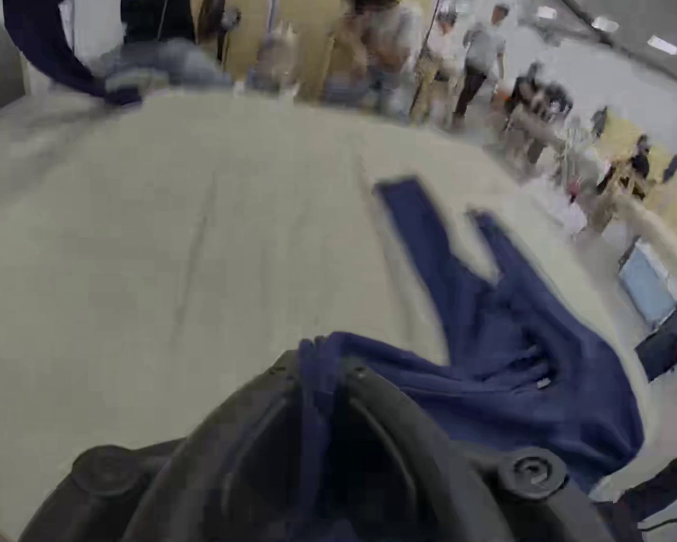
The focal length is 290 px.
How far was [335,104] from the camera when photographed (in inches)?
48.40

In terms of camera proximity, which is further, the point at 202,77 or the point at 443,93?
the point at 443,93

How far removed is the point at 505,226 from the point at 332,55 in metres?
1.223

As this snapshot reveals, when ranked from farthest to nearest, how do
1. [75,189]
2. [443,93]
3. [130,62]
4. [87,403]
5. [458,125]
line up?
1. [458,125]
2. [443,93]
3. [130,62]
4. [75,189]
5. [87,403]

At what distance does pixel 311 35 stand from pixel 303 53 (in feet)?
0.457

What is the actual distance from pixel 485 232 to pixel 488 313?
10.27 inches

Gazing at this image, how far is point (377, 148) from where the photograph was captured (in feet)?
2.426

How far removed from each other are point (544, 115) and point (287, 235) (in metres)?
4.769

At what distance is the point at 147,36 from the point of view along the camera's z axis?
742mm

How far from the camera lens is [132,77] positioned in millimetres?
806

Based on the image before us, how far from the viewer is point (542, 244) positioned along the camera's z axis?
62.9 centimetres

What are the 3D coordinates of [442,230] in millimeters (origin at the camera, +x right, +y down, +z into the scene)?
(196, -72, 522)

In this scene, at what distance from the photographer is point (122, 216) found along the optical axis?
35.6 cm

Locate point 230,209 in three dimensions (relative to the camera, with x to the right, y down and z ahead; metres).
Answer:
(-0.169, -0.093, 0.427)

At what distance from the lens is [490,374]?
30.7cm

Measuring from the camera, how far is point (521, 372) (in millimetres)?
307

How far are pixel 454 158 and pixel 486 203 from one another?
10.80 inches

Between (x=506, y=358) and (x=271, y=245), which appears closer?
(x=506, y=358)

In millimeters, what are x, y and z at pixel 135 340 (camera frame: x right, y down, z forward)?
(-210, 81, 255)

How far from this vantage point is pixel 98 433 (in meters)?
0.181

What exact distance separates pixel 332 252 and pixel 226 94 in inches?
31.43

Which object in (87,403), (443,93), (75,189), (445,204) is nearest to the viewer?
(87,403)

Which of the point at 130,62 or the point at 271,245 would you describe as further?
the point at 130,62
